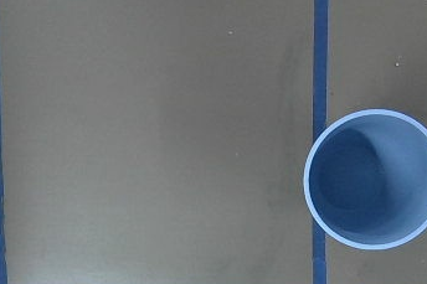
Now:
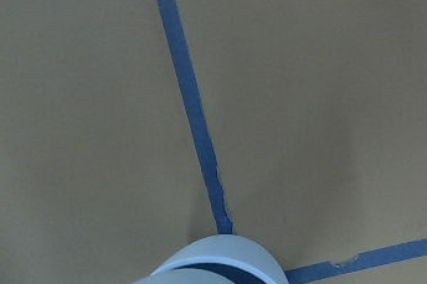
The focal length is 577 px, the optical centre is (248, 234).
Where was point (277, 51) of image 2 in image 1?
[62, 127]
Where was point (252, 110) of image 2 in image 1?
[36, 164]
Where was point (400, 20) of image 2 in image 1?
[151, 128]
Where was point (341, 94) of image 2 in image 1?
[101, 169]
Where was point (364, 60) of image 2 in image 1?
[121, 149]
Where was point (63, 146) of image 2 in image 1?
out of view
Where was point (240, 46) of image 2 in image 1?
[37, 117]
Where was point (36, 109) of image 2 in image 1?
out of view
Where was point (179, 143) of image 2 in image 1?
out of view
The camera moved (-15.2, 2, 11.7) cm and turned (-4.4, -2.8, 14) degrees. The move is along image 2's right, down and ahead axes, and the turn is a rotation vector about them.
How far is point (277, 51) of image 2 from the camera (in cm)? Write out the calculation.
In image 1: (62, 127)
Lens distortion: small
With the camera's turn undone = (62, 127) rotated by (4.4, 2.8, -14) degrees = (64, 128)
Disparity in x = 64 - 277 = -213 px
Pixels from centre = 64 - 248 = -184 px
Depth = (focal length * move right - pixels from centre * move ahead) / disparity = (577 * (-15.2) - (-184) * 11.7) / (-213) = (-8770.4 - (-2152.8)) / (-213) = -6617.6 / (-213) = 31.1 cm
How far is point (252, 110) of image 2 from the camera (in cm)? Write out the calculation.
In image 1: (36, 164)
Lens distortion: small
With the camera's turn undone = (36, 164) rotated by (4.4, 2.8, -14) degrees = (50, 170)
Disparity in x = 50 - 252 = -202 px
Pixels from centre = 50 - 248 = -198 px
Depth = (focal length * move right - pixels from centre * move ahead) / disparity = (577 * (-15.2) - (-198) * 11.7) / (-202) = (-8770.4 - (-2316.6)) / (-202) = -6453.8 / (-202) = 31.9 cm
